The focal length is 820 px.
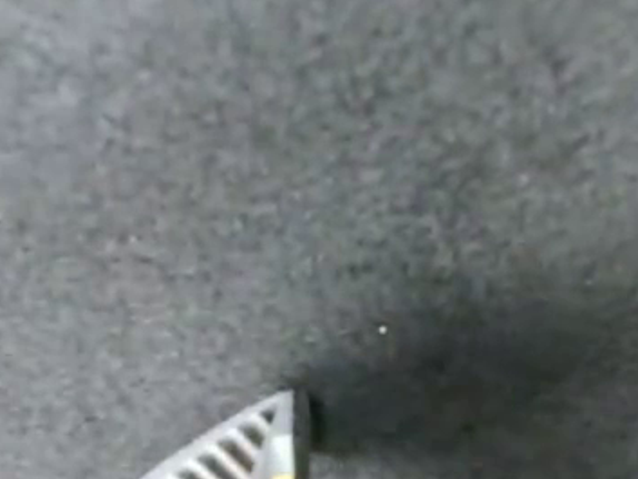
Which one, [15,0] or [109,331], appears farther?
[109,331]

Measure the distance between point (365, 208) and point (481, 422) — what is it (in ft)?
0.12

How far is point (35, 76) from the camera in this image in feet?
0.30

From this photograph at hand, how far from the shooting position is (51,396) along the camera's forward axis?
121mm

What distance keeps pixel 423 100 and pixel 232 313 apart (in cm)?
3.9

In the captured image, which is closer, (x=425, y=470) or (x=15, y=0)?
(x=15, y=0)

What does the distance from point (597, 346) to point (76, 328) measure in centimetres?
6.8

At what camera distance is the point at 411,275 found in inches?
3.82

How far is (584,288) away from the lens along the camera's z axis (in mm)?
93

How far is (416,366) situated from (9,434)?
66mm

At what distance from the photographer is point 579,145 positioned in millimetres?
83

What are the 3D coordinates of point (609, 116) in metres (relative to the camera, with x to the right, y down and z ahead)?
(0.029, -0.012, 0.081)

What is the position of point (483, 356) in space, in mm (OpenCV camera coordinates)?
(21, 15, 102)

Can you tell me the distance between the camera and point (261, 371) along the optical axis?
111 millimetres

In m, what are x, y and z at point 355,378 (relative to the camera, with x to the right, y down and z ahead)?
(0.005, 0.019, 0.108)

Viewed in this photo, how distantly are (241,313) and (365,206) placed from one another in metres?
0.02

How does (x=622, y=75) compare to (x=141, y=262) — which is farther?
(x=141, y=262)

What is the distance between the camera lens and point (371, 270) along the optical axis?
97 mm

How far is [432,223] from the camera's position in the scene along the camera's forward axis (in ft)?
0.30

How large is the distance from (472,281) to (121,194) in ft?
0.14

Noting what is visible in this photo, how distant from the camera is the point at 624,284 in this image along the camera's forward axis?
3.61 inches
